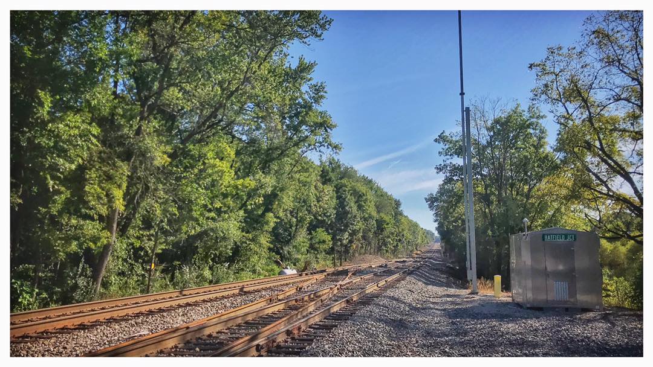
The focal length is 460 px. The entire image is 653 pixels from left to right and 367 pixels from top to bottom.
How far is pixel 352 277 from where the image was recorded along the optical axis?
24.8 meters

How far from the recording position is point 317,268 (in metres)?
37.8

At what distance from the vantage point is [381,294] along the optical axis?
16.5m

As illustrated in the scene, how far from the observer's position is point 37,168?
11141mm

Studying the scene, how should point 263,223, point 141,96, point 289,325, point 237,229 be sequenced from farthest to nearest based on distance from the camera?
point 263,223 > point 237,229 > point 141,96 > point 289,325

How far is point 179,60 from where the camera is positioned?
15500mm

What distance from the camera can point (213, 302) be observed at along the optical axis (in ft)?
45.1

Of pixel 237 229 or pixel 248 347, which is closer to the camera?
pixel 248 347

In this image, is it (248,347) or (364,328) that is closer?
(248,347)

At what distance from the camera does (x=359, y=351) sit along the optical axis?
7.61 metres

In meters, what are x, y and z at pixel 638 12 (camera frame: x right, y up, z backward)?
(7.60, 4.18, -11.30)

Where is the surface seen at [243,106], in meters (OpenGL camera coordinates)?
(-3.45, 3.22, -19.39)

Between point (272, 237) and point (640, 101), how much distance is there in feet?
90.6

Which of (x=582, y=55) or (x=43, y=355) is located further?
(x=582, y=55)

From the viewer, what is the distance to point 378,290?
18.3 m

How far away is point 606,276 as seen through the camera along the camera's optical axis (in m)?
17.0

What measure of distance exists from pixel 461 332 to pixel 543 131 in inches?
1021

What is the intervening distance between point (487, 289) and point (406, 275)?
24.6 ft

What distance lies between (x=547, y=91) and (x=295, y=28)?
9013 millimetres

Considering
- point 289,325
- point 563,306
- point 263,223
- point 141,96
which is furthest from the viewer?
point 263,223

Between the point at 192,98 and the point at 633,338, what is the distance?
1484 centimetres

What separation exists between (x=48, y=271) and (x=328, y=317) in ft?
29.5

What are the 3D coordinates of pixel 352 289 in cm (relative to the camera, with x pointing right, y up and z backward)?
(103, -427, -1867)
